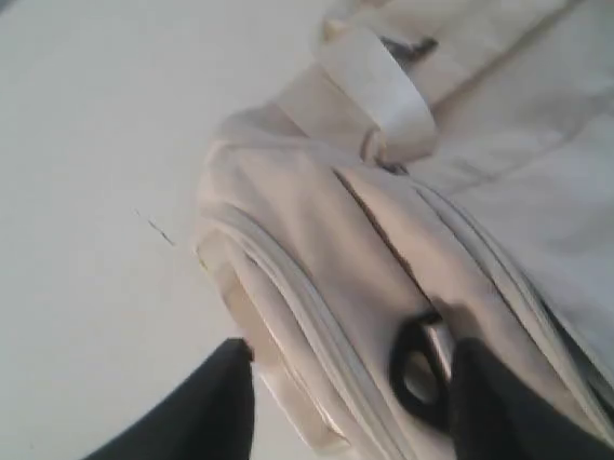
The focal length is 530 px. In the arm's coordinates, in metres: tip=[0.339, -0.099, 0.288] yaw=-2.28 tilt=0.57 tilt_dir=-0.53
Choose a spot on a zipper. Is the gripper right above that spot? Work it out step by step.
Zipper: pixel (344, 367)
Going straight down, the gripper lands at: (375, 362)
Gap right in the image: about -0.011 m
Gap up in the image: about -0.002 m
Image right, in the arm's axes = (cos(yaw), sin(yaw)) = (cos(-2.28), sin(-2.28)) = (-0.651, -0.759)
Image up, in the arm's axes = (-sin(yaw), cos(yaw)) = (0.759, -0.651)
Move = gap right * image right + gap up * image up = -0.011 * (-0.651, -0.759) + (-0.002) * (0.759, -0.651) = (0.006, 0.010) m
New position = tip + move = (0.339, -0.099) + (0.006, 0.010) = (0.345, -0.089) m
Length of the move = sqrt(0.006^2 + 0.010^2) = 0.012 m
Lined up (within 0.02 m)? 0.012 < 0.02, so yes
